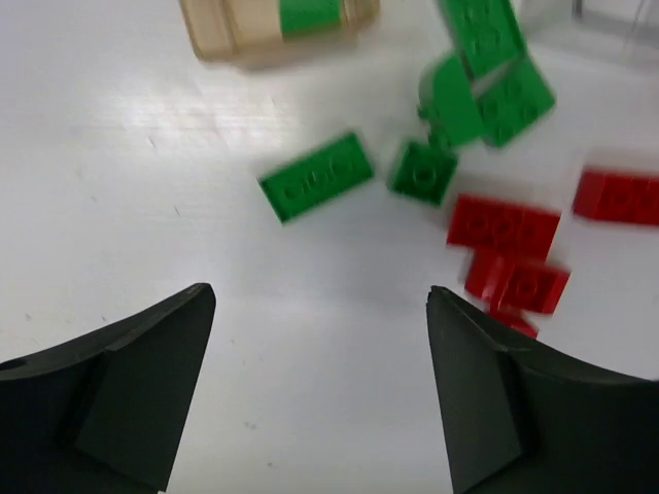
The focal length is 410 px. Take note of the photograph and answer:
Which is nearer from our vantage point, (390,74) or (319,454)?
(390,74)

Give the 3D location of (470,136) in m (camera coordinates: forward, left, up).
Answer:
(0.214, -0.075, 0.061)

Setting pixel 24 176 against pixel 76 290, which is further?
pixel 76 290

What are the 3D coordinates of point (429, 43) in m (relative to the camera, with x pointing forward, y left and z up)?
(0.228, -0.057, 0.118)

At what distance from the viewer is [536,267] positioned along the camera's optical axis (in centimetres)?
24.9

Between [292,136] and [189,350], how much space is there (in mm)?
153

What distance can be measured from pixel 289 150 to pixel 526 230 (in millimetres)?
150

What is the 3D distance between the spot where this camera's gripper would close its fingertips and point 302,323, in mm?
136

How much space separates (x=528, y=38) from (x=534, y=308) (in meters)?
0.162

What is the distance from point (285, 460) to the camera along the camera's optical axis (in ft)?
1.044

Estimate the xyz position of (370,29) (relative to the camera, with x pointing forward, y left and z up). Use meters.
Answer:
(0.225, -0.023, 0.124)

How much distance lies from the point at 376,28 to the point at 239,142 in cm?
10.2

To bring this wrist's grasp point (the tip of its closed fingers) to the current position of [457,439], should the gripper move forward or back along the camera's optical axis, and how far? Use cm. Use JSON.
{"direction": "back", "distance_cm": 4.1}

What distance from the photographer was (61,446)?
7.1cm

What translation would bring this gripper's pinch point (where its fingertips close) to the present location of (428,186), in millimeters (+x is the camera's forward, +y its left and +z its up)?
(83, -63, 53)

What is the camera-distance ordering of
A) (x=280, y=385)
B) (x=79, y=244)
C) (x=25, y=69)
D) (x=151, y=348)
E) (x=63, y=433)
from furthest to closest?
(x=280, y=385)
(x=79, y=244)
(x=25, y=69)
(x=151, y=348)
(x=63, y=433)

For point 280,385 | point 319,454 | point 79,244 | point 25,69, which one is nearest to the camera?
point 25,69

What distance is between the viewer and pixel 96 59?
0.743 feet

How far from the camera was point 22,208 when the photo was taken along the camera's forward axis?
0.252 meters

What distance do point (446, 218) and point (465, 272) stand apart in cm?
4.0

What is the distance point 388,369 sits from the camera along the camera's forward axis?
0.294 meters

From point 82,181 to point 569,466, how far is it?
0.907ft

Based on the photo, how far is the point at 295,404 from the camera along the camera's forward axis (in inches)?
11.89

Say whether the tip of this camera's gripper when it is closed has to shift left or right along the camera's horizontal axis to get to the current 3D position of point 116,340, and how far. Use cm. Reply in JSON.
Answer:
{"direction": "left", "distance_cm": 4.3}

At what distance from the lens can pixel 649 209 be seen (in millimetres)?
238

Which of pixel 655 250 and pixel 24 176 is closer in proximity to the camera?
pixel 24 176

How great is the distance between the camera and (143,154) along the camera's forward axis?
0.243 metres
